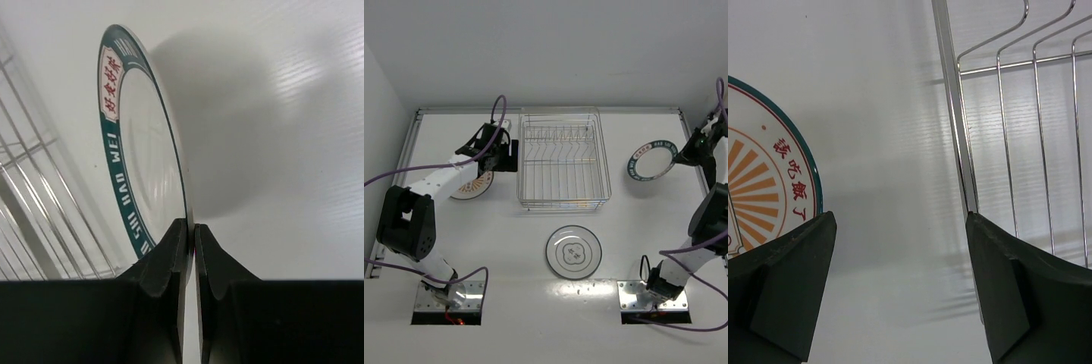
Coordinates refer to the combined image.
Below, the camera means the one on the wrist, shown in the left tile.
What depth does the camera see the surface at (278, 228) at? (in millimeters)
294 mm.
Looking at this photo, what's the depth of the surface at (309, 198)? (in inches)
10.7 in.
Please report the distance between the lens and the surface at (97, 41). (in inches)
12.2 in.
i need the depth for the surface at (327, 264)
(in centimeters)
28.5 cm.
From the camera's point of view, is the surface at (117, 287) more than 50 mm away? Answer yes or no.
No.
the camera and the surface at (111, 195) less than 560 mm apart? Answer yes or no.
Yes.
